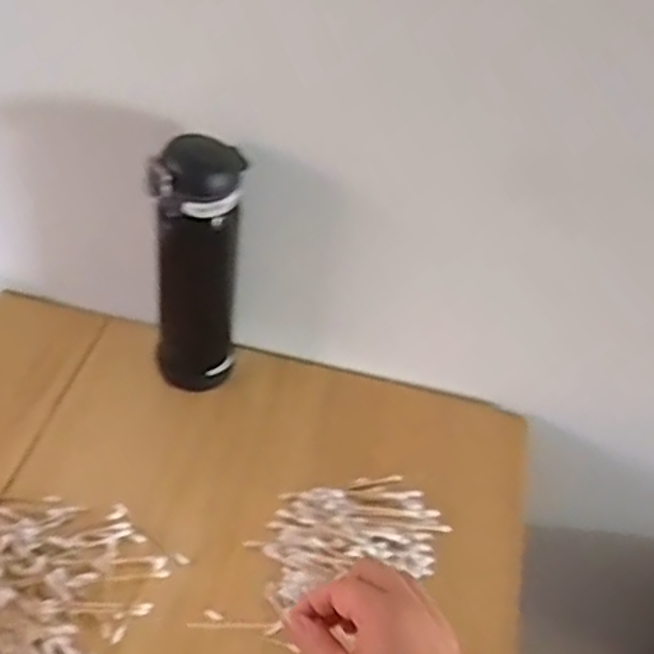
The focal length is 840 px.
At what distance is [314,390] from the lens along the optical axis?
0.708 metres

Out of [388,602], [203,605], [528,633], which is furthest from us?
[528,633]

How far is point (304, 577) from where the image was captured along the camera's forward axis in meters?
0.569

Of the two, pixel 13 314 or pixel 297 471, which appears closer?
pixel 297 471

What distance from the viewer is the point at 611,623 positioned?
1008mm

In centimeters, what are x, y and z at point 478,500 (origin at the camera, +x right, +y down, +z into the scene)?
(11.7, 13.6, 65.5)

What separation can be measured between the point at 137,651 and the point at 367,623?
17.2 centimetres

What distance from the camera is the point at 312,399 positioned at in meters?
0.701

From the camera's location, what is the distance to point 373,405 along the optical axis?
2.306 ft

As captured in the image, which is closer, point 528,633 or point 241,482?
point 241,482

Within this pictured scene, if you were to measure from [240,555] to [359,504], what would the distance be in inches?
3.86

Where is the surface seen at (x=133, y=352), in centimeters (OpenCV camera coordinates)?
(-17.1, 2.2, 72.9)

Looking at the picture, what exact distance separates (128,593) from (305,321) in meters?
0.311

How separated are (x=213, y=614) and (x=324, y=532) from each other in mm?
100

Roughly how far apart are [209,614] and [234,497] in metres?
0.102

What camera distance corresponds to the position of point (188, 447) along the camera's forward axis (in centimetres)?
66.2

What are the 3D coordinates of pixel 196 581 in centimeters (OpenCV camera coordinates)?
(-9.2, 18.0, 57.4)

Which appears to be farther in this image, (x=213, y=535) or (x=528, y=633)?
(x=528, y=633)

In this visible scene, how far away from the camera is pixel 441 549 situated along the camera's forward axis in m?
0.615

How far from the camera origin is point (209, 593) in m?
0.569

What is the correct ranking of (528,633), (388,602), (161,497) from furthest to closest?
(528,633) > (161,497) > (388,602)

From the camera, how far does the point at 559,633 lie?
102.6 centimetres

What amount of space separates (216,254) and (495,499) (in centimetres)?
28.7
